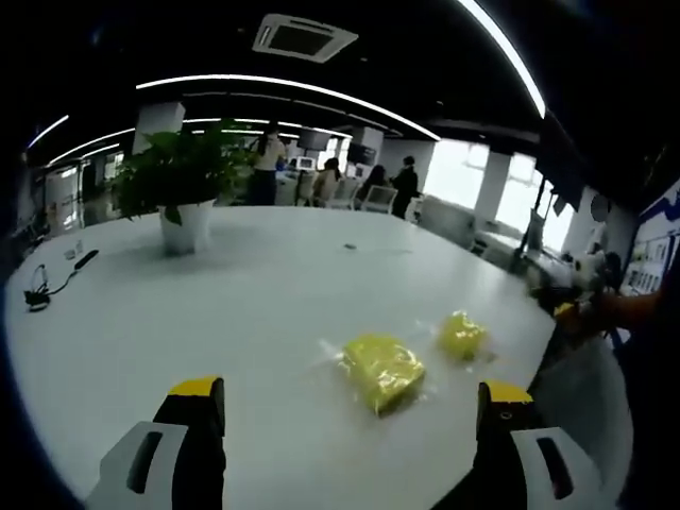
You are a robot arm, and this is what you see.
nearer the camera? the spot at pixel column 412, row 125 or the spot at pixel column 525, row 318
spot at pixel column 525, row 318

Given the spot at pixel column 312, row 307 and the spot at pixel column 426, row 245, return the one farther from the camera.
spot at pixel column 426, row 245

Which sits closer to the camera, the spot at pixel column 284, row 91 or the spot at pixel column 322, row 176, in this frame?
spot at pixel column 322, row 176

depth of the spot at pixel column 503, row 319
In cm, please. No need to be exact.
47

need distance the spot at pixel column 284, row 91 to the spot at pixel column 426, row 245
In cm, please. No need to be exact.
484

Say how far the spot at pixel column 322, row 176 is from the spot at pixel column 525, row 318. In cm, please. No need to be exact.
274

